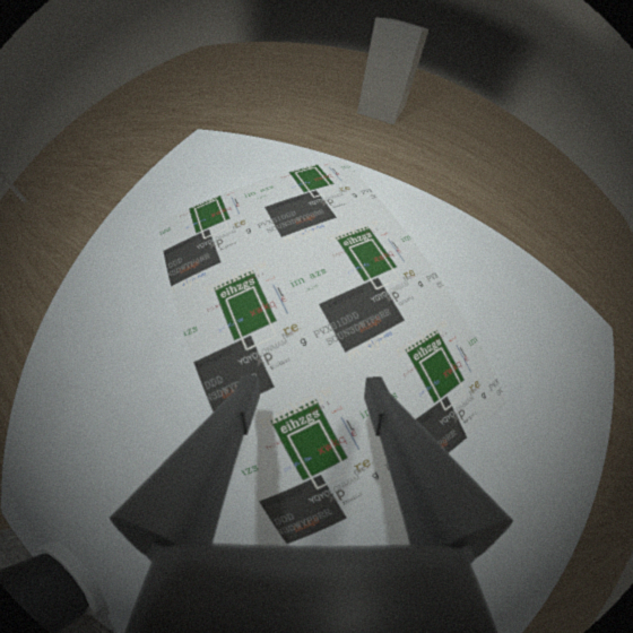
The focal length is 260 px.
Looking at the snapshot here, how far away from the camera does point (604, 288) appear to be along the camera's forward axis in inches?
46.31

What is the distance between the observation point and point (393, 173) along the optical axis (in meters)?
1.24

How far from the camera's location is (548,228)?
1.28 meters

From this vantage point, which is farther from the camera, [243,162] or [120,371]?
[243,162]

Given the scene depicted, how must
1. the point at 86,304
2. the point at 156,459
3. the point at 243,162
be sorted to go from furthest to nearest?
the point at 243,162 > the point at 86,304 > the point at 156,459

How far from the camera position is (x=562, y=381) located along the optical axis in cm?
18.1

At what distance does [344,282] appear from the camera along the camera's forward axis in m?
0.20

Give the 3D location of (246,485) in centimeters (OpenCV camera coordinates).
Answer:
(-4.7, 11.4, 14.4)

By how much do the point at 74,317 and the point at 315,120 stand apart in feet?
6.03

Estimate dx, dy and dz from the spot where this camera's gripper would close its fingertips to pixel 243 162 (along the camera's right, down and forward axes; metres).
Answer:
(-0.079, -0.214, 0.097)

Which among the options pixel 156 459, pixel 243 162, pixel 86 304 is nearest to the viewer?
pixel 156 459

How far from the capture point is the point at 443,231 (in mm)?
227

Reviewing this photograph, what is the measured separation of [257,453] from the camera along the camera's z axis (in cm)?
15.2

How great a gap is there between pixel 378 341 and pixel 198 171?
261 millimetres

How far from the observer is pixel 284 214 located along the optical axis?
21.9cm

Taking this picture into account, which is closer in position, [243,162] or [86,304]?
[86,304]

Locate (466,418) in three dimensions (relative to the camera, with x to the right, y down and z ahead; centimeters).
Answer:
(11.7, 8.0, 16.7)

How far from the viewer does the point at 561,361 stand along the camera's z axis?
18.9 cm

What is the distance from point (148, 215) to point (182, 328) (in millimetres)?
140

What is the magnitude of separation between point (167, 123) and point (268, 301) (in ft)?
7.38

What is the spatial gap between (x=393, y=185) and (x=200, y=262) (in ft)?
0.69

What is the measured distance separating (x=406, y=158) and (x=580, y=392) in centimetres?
157.1

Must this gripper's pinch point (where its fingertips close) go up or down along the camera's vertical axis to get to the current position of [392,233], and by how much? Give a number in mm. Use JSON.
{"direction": "up", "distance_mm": 118}

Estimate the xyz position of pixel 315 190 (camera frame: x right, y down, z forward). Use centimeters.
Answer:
(-0.1, -12.3, 23.2)

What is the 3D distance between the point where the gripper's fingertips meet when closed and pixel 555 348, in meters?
0.27

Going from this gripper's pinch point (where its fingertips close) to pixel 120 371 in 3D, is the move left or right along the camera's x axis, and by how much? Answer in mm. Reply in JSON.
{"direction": "left", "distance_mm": 155}
